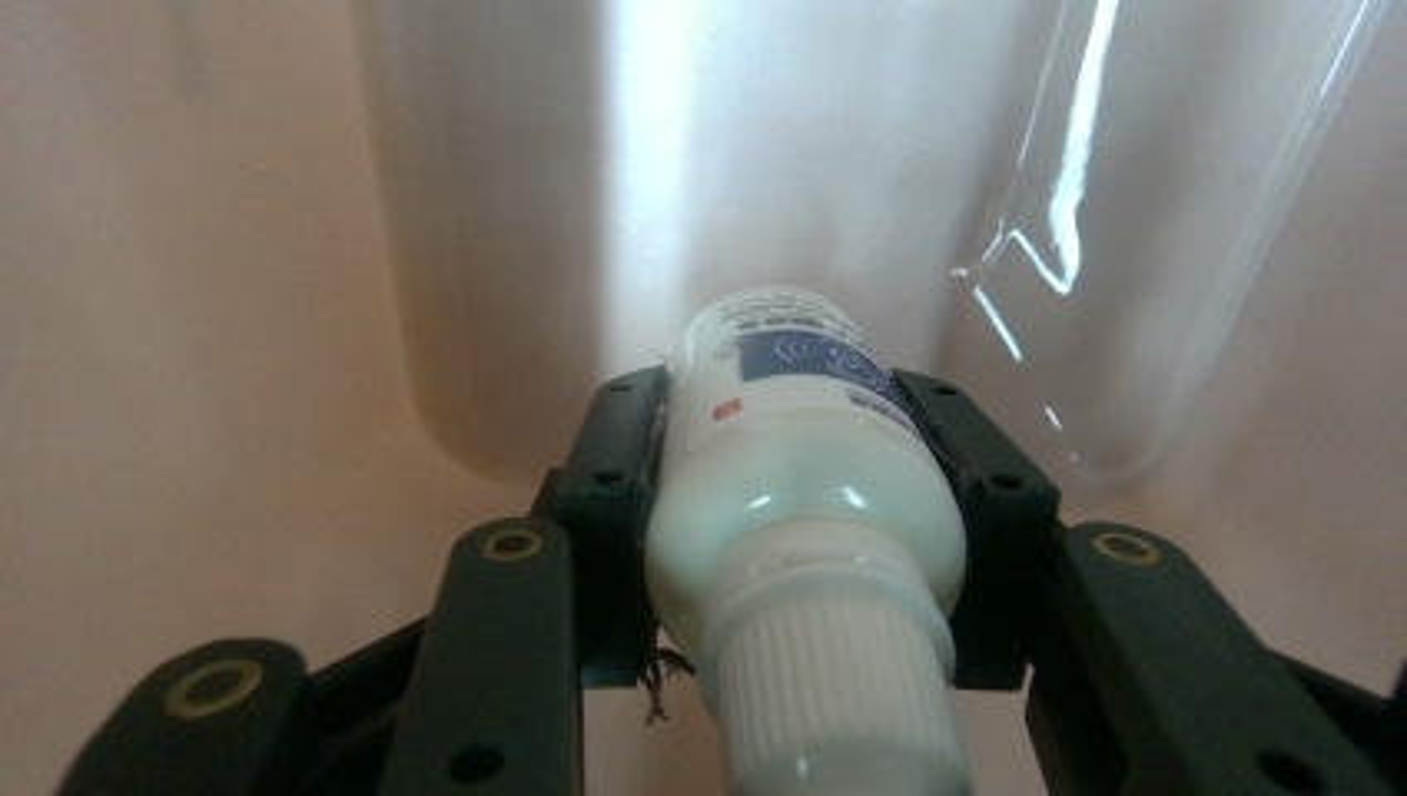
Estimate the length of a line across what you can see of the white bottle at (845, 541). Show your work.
Real size ~ 3.2 cm
Edges: (648, 544), (963, 540)
Size in pixels = sqrt((963 - 648)**2 + (544 - 540)**2) = 315 px
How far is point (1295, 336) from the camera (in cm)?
12.0
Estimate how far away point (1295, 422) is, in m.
0.13
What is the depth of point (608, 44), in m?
0.10
